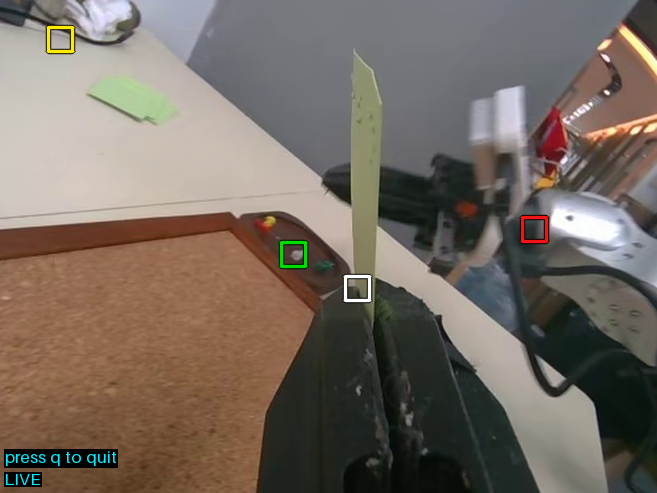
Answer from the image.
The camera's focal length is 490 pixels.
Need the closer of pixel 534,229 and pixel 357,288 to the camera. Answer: Pixel 357,288.
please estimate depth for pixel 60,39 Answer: Approximately 52.7 cm.
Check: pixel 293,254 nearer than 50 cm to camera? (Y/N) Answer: Y.
